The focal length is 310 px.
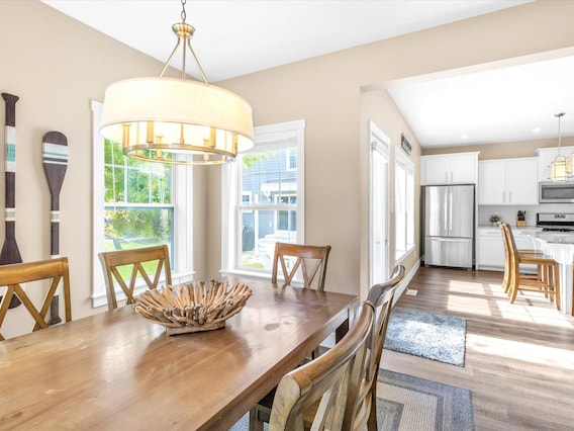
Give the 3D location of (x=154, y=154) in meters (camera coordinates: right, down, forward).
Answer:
(-0.72, -0.33, 1.70)

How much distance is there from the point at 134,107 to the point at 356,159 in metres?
1.85

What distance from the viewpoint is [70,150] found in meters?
2.23

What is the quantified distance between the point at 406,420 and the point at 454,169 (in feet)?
19.4

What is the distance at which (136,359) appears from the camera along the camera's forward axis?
108cm

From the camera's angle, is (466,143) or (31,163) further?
(466,143)

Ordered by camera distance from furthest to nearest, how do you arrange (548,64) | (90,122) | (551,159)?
(551,159) → (548,64) → (90,122)

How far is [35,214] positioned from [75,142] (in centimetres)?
58

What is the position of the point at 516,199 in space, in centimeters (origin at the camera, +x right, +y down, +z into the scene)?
(469, -32, 625)

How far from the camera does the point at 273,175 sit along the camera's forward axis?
122 inches

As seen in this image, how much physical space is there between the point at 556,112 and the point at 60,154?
19.9ft

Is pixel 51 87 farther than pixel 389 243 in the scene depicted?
No

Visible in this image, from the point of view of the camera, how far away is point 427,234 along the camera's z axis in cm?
675

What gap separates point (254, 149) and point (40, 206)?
1793 mm

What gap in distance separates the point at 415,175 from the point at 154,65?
5.15m

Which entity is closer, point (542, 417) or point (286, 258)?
point (542, 417)

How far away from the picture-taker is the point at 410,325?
133 inches

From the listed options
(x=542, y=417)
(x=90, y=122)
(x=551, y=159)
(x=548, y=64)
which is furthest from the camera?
(x=551, y=159)

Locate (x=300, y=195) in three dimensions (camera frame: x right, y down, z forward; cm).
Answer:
(13, -18, 286)

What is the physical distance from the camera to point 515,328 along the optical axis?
331 centimetres

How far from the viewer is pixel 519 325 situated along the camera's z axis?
3.39 meters

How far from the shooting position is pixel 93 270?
238cm

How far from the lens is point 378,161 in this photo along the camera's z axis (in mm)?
3434
